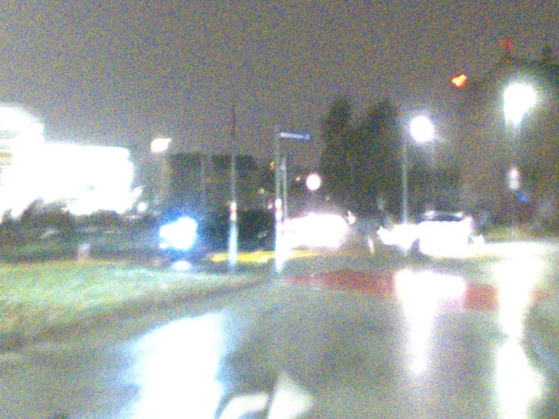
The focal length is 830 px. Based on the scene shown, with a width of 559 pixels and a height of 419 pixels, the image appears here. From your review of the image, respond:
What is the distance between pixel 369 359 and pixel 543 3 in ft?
13.3

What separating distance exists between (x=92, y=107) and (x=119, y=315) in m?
3.08

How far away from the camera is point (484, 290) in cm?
2867

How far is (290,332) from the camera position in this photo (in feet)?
34.8

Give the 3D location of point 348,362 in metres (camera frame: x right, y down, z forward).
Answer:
(0.71, 1.49, 8.47)

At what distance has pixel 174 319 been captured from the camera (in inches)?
462

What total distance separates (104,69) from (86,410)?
735 centimetres

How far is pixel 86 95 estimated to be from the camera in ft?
42.1

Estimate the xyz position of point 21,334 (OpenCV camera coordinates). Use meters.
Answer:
(-3.03, 1.40, 9.86)

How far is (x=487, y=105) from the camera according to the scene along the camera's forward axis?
66801mm

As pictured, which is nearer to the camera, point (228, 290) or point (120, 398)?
point (120, 398)

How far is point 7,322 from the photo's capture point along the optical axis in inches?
403

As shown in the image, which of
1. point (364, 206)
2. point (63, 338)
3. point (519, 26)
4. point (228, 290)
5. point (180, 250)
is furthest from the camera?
point (364, 206)

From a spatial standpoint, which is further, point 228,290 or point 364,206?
point 364,206

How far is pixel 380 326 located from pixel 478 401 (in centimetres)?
438

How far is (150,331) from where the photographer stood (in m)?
10.5

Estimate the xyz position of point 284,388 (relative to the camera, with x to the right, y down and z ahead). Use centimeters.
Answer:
(5, 151, 730)

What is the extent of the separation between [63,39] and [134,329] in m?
4.60

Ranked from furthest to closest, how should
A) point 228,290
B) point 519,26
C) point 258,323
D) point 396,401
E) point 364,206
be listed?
point 364,206 > point 228,290 > point 258,323 > point 519,26 > point 396,401

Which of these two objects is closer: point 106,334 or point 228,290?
point 106,334

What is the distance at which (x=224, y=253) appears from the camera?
27865 mm

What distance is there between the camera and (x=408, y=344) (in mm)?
9703

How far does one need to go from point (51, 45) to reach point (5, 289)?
4456mm
